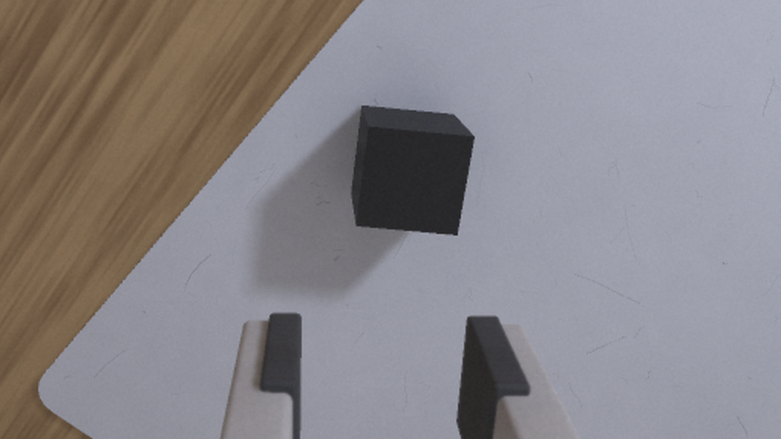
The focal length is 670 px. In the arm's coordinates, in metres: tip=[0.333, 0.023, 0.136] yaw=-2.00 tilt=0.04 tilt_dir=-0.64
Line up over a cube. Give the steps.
Cube: pixel (411, 170)
Spot straight below the gripper: (348, 166)
Offset right in the image: about 0.015 m
Offset up in the image: about 0.008 m
Image right, in the arm's axes = (cos(yaw), sin(yaw)) = (cos(-2.00), sin(-2.00)) = (-0.416, -0.909)
Image up, in the arm's axes = (-sin(yaw), cos(yaw)) = (0.909, -0.416)
Move = offset right * image right + offset up * image up = 0.015 * (-0.416, -0.909) + 0.008 * (0.909, -0.416) = (0.001, -0.017) m
Target = tip + move = (0.333, 0.023) + (0.001, -0.017) = (0.334, 0.006) m
Distance to move = sqrt(0.001^2 + (-0.017)^2) = 0.017 m
Lined up already (within 0.02 m)? 0.017 < 0.02, so yes
